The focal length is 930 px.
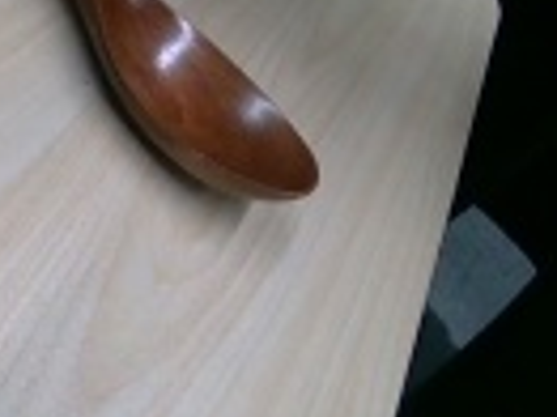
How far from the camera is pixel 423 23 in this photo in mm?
380

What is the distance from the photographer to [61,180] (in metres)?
0.185

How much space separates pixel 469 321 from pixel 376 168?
1.478 m

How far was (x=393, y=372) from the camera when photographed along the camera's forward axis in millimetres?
241

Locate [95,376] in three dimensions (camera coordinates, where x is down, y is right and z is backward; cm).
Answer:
(3.1, -3.4, -16.7)

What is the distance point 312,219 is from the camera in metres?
0.248

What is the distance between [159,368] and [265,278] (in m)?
0.048

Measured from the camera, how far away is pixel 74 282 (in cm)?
17.5

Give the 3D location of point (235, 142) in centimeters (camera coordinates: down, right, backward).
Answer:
(-1.5, -1.1, -21.7)

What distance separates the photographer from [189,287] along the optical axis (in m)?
0.198

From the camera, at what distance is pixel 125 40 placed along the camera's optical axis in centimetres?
20.7

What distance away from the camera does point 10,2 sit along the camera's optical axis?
0.200 meters

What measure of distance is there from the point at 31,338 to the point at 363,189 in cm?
13.7

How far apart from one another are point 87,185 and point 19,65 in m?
0.030

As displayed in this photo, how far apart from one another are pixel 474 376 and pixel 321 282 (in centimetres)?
23.7

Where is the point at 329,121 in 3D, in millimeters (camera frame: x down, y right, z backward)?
(-26, 14, -283)

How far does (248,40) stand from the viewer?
0.889 feet
